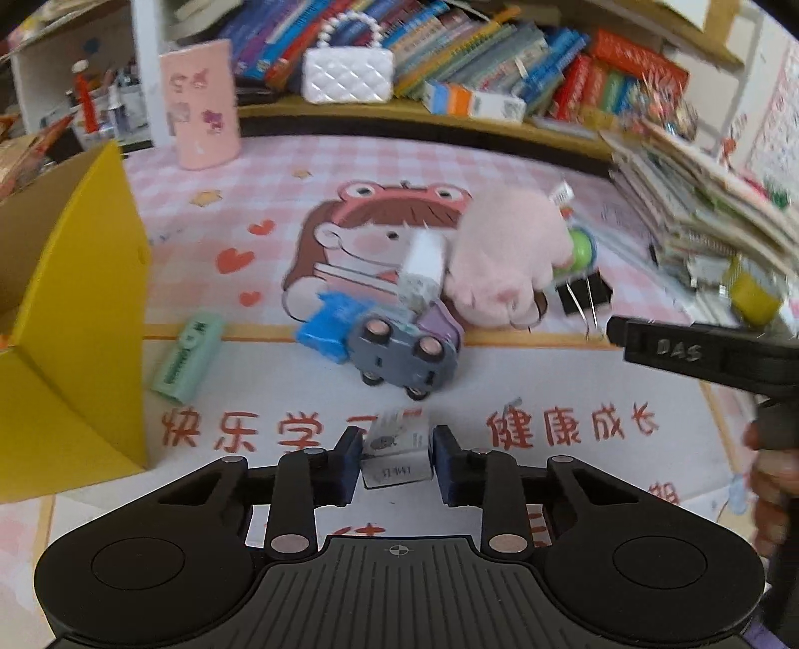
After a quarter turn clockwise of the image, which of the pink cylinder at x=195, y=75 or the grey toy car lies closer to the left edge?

the grey toy car

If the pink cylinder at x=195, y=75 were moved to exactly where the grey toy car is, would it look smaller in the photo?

no

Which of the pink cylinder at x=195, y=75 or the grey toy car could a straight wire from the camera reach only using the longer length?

the pink cylinder

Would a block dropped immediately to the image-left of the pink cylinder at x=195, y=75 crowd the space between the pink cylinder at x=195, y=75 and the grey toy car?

no

